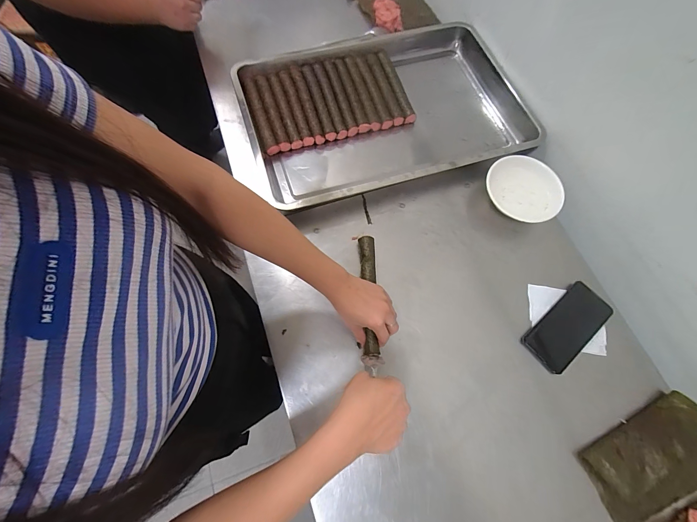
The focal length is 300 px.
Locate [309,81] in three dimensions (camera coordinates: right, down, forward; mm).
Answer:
(-88, -399, 669)

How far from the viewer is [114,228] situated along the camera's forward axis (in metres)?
0.176

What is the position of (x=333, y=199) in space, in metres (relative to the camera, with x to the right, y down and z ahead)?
(-0.027, -0.111, 0.545)

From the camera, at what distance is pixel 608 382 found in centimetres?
49.4

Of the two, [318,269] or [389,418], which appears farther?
[318,269]

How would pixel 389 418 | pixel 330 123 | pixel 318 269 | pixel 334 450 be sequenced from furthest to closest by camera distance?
pixel 330 123
pixel 318 269
pixel 389 418
pixel 334 450

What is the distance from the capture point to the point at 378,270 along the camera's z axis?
544 millimetres

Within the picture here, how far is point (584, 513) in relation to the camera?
42.6 centimetres

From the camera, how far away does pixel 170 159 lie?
29.2 centimetres

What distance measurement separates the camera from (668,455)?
428 millimetres

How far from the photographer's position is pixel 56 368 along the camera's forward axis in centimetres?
14.6

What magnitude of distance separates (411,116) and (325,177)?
229 mm

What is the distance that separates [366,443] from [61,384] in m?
0.263

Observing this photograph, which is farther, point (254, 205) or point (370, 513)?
point (370, 513)

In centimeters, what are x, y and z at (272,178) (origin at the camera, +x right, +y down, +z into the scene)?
(-15.0, -16.3, 59.1)

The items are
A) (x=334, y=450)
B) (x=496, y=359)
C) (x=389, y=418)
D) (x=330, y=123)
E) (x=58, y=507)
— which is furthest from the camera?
(x=330, y=123)

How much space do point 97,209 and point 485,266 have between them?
0.556 m

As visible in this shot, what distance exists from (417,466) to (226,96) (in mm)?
953

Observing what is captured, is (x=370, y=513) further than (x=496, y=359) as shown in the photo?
No

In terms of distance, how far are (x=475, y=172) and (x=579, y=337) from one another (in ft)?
1.177

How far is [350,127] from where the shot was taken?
0.621 m

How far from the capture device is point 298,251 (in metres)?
0.396

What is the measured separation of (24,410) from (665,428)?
0.716 metres
